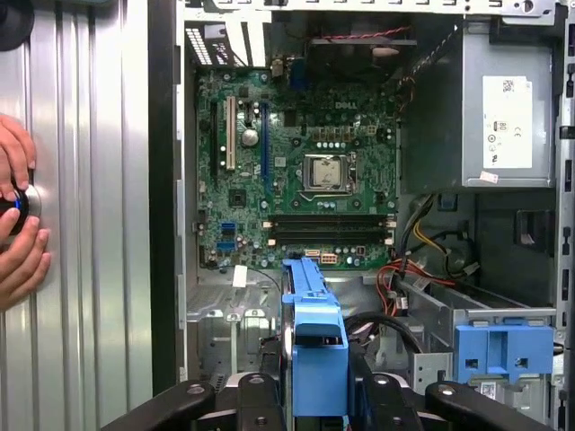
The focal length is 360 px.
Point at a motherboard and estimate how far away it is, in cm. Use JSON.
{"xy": [298, 162], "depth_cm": 43.1}
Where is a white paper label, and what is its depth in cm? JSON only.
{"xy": [508, 98], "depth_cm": 29.8}
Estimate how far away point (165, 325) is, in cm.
27.9
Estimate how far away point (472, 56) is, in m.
0.296
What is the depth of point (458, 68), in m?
0.303
